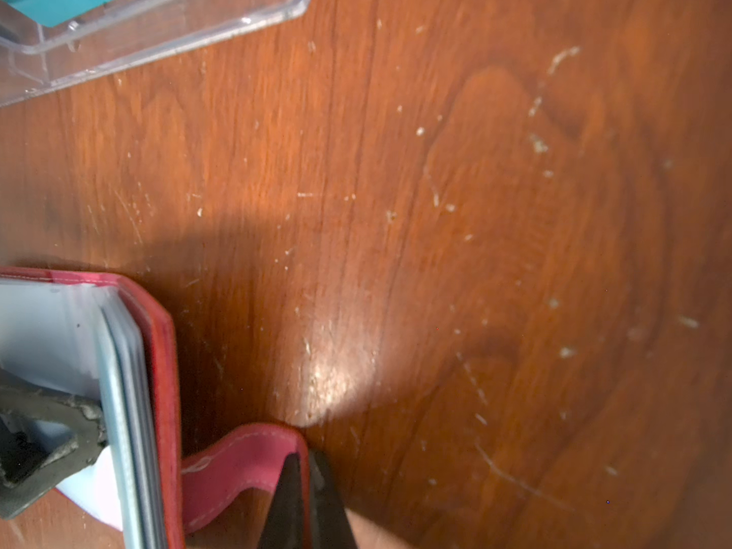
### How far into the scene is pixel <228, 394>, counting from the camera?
10.0 centimetres.

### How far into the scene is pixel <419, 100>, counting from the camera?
7.3 centimetres.

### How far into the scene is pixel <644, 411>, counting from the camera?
7.2 centimetres.

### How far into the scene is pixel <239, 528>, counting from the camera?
10.9 centimetres.

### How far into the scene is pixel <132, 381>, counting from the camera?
9.1 centimetres.

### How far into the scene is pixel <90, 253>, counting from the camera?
10.9 centimetres.

